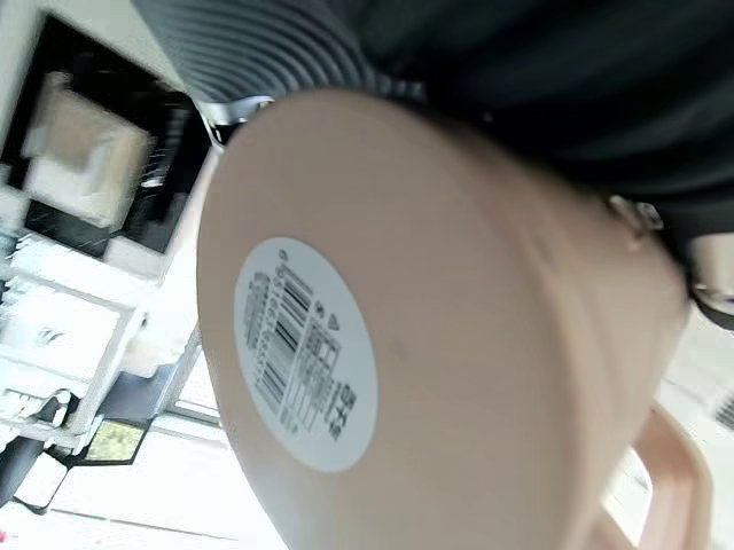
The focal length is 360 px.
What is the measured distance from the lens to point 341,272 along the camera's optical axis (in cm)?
6.0

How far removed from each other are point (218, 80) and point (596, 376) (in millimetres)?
87

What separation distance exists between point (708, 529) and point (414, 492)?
0.07 m

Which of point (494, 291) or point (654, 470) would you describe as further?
point (654, 470)

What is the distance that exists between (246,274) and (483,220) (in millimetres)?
53

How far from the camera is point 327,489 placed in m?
0.07

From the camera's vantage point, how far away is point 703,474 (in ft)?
0.25

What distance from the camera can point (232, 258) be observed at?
81mm

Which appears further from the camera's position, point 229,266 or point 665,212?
point 229,266

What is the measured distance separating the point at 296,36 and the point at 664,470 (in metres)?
0.11

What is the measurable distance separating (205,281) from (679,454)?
0.11 metres

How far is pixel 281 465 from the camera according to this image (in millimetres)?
82

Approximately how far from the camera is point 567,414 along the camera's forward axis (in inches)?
1.69

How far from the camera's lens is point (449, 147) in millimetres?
47

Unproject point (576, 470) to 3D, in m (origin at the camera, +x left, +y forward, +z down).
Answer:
(-0.024, 0.043, 0.021)

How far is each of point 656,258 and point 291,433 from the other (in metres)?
0.08

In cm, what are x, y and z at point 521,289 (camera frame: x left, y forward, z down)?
(-1.8, 4.3, -0.1)

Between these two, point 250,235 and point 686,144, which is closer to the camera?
point 686,144

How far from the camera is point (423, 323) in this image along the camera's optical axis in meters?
0.05

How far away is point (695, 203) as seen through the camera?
0.06m

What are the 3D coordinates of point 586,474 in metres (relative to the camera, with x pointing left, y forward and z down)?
(-0.025, 0.043, 0.022)
